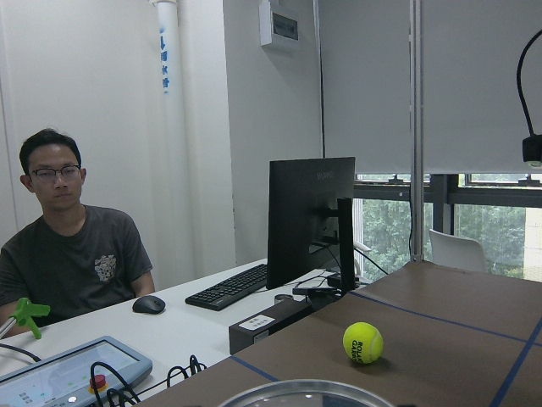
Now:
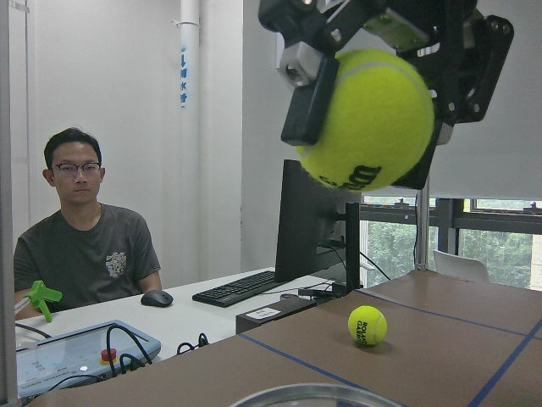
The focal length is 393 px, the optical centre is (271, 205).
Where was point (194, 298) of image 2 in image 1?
[187, 301]
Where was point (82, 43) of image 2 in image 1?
[54, 30]
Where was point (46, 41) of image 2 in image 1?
[15, 31]
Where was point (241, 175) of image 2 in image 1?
[231, 161]
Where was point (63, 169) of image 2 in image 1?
[41, 174]
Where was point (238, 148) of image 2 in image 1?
[226, 134]
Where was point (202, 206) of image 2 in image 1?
[193, 194]
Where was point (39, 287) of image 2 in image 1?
[24, 305]
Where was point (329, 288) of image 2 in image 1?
[325, 282]
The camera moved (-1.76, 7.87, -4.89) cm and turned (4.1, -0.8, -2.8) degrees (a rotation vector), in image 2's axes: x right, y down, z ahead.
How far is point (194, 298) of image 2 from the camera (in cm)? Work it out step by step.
Same point in image 1: (187, 301)
Lens distortion: small
Corrected for the turn = (187, 301) rotated by (-4.1, 0.8, 2.8) degrees = (186, 327)
Shift in y = 327 - 298 = 29 px
Pixels from centre = 327 - 205 = 122 px
Depth = (focal length * move down - pixels from centre * move ahead) / shift = (393 * 7.87 - 122 * (-4.89)) / 29 = (3092.91 - (-596.58)) / 29 = 3689.49 / 29 = 127.2 cm
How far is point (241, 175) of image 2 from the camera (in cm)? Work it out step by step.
Same point in image 1: (231, 161)
Lens distortion: small
Corrected for the turn = (231, 161) rotated by (-4.1, 0.8, 2.8) degrees = (238, 188)
Shift in y = 188 - 175 = 13 px
Pixels from centre = 188 - 205 = -17 px
Depth = (focal length * move down - pixels from centre * move ahead) / shift = (393 * 7.87 - (-17) * (-4.89)) / 13 = (3092.91 - 83.13) / 13 = 3009.78 / 13 = 231.5 cm
